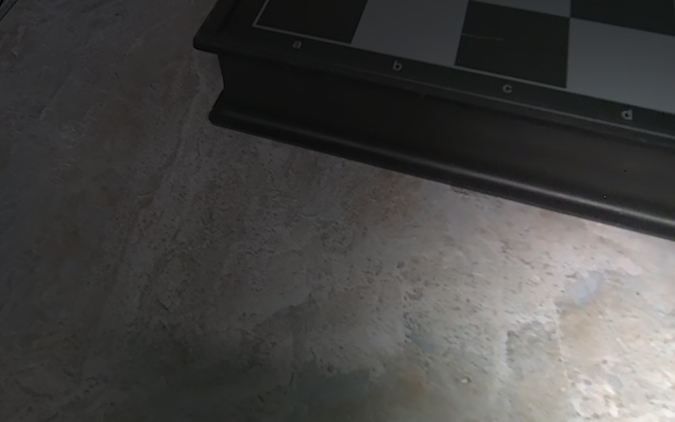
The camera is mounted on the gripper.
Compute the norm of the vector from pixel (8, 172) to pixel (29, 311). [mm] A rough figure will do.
about 68 millimeters
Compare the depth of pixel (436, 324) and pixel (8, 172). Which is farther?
pixel (8, 172)
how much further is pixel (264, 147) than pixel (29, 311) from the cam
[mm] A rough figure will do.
about 46 millimeters
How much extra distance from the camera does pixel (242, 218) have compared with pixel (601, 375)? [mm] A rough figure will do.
about 28 millimeters
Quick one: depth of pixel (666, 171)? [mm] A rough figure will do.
about 191 millimeters
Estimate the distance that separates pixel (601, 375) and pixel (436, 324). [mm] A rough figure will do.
about 54 millimeters
